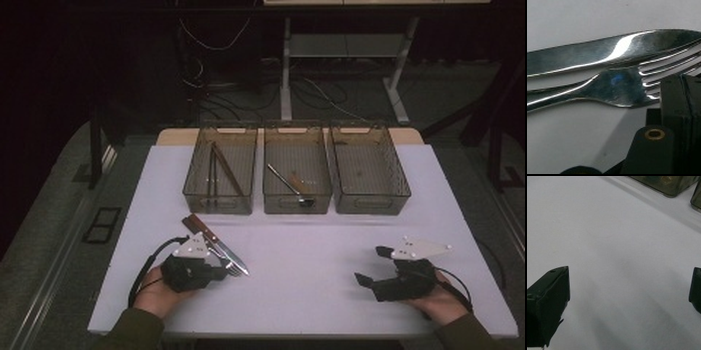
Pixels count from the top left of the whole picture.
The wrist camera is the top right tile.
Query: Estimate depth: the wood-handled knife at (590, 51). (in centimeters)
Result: roughly 12.8 cm
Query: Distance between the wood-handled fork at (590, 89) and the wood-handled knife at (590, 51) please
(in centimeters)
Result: roughly 2.2 cm
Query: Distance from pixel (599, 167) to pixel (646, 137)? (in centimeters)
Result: roughly 4.7 cm
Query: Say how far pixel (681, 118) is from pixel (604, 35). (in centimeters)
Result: roughly 7.8 cm
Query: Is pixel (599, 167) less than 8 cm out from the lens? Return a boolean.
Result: false
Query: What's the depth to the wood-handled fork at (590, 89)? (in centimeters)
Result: roughly 11.9 cm
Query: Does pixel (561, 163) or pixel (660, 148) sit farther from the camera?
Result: pixel (561, 163)
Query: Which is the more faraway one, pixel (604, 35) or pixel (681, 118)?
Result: pixel (604, 35)
